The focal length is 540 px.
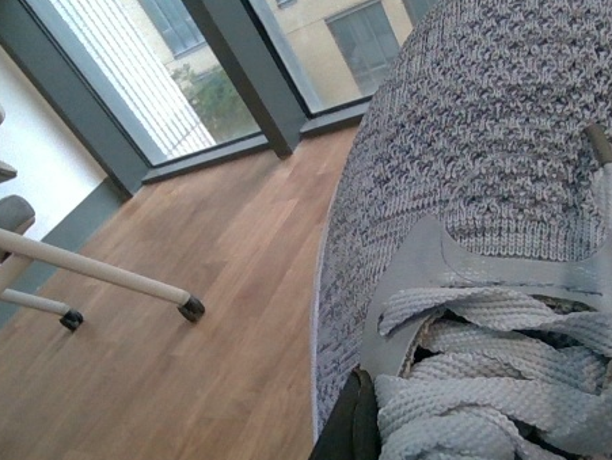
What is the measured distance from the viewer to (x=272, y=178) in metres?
1.70

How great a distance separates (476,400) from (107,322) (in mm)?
1553

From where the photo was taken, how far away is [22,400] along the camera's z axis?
1367 millimetres

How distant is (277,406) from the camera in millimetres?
884

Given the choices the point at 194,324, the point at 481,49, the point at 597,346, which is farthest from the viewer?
the point at 194,324

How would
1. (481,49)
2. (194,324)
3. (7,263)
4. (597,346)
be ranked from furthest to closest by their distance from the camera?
(194,324) > (7,263) > (481,49) > (597,346)

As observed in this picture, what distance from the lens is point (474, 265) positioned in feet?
0.29

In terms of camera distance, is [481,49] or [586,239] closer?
[586,239]

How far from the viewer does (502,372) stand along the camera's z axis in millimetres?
74

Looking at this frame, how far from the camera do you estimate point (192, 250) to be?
157.3 centimetres

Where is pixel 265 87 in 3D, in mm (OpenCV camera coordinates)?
(-105, -371, 1454)

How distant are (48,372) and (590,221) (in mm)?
1566

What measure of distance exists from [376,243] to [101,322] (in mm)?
1537

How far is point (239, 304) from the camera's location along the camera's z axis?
120.5 cm

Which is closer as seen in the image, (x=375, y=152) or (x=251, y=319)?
(x=375, y=152)

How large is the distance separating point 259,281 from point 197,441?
0.42 metres

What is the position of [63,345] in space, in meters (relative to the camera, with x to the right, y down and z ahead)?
(-0.680, 0.324, 1.521)

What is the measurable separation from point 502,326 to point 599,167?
0.130 ft

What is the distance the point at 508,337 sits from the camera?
0.256 feet

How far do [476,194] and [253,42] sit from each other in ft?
4.61

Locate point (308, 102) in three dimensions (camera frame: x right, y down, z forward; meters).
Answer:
(0.009, -0.352, 1.537)

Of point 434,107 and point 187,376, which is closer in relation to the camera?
point 434,107

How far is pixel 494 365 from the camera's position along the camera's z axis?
0.242ft
